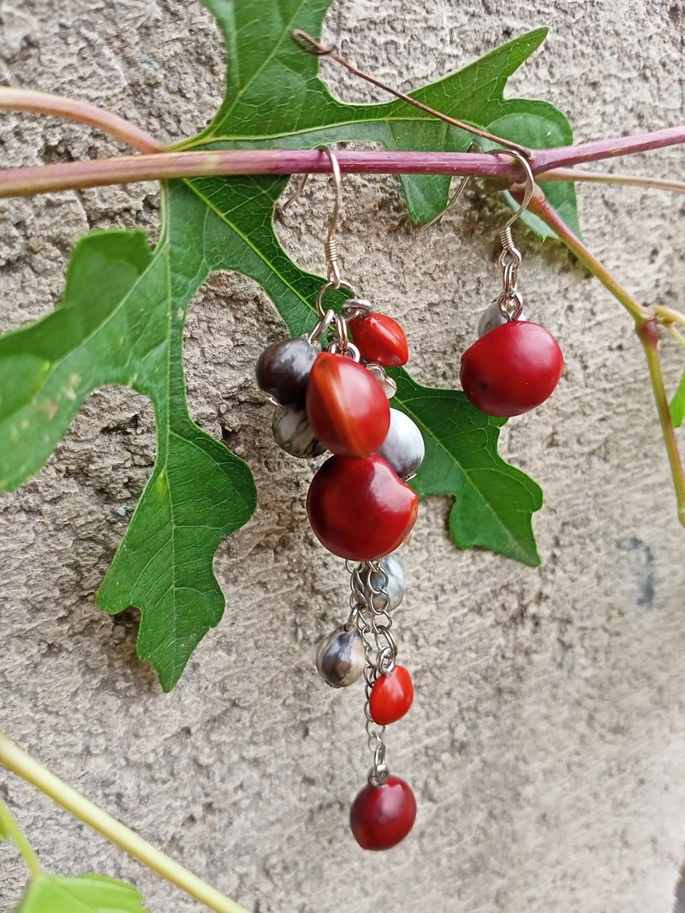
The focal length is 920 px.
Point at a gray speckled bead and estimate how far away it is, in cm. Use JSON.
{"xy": [402, 445], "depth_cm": 12.7}
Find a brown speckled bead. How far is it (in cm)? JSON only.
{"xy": [287, 370], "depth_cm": 12.2}
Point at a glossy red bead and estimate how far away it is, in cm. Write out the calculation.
Location: (360, 507)
Edge pixels: (312, 480), (408, 534)
Apparent span = √((408 - 312)² + (534 - 480)²) = 110 px
Actual span ≈ 1.4 cm
Depth = focal length × actual span / apparent span = 920 × 1.4 / 110 = 11.7 cm
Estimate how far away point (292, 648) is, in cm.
16.4
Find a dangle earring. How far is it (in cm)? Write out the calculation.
Location: (354, 508)
Edge pixels: (327, 152), (387, 848)
Apparent span = √((387 - 327)² + (848 - 152)²) = 699 px
Actual span ≈ 9.5 cm
Depth = focal length × actual span / apparent span = 920 × 9.5 / 699 = 12.5 cm
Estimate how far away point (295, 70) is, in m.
0.124
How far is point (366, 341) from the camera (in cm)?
12.9
